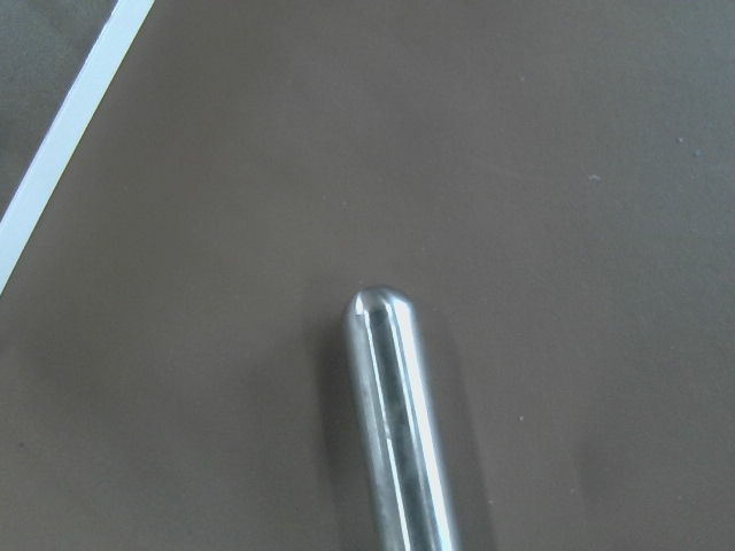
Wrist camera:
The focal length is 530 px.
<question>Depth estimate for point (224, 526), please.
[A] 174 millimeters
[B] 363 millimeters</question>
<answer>A</answer>
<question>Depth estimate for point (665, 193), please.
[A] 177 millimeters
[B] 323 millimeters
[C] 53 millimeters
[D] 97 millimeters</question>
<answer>A</answer>
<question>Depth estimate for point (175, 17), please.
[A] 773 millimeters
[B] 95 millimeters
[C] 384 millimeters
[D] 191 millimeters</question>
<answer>D</answer>
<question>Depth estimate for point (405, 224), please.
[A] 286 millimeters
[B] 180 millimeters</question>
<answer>B</answer>
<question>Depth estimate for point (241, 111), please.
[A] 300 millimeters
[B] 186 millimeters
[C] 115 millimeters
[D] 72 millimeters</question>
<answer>B</answer>
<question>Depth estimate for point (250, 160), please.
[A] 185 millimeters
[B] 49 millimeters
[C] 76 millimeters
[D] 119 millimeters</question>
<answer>A</answer>
